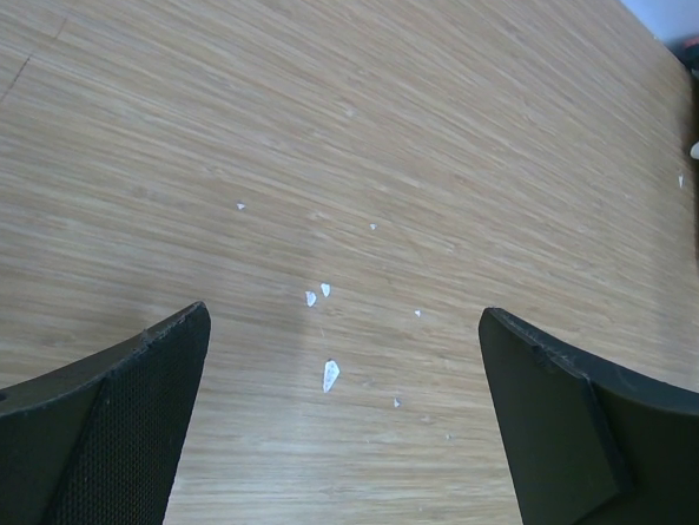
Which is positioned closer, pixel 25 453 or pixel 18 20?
pixel 25 453

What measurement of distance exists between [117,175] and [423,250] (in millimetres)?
177

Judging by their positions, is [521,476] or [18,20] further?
[18,20]

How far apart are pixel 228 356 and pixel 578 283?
0.984ft

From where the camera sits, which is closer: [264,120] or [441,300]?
[264,120]

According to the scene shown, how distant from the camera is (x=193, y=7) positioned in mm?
237

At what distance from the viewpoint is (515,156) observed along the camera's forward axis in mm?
366

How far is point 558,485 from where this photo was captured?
95 millimetres

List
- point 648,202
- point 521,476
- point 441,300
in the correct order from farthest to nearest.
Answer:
point 648,202
point 441,300
point 521,476

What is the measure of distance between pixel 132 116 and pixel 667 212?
542 millimetres

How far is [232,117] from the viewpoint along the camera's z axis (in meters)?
0.238

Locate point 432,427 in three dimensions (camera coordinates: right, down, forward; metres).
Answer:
(0.049, 0.098, 0.273)

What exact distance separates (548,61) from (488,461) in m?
0.352

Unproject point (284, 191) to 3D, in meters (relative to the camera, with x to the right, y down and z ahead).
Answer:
(-0.034, -0.038, 0.247)

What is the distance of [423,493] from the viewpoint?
26.1 centimetres

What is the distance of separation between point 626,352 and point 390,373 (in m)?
0.266

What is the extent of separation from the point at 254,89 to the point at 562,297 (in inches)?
11.04

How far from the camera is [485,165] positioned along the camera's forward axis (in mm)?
343

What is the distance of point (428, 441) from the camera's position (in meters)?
0.269

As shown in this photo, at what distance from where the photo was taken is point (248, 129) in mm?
242

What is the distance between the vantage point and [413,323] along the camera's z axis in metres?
0.279

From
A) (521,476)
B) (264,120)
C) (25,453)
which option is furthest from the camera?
(264,120)

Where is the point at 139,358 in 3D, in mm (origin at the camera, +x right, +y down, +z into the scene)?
(-45, 21, 100)
